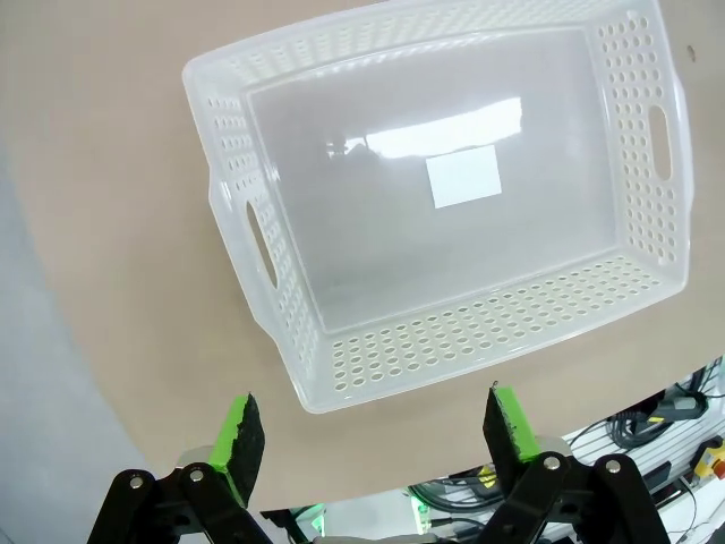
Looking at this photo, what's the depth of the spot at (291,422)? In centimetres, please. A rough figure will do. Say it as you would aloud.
Thirty-four centimetres.
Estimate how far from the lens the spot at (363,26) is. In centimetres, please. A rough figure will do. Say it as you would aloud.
Eighteen centimetres.
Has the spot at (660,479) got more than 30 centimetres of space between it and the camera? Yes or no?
Yes.
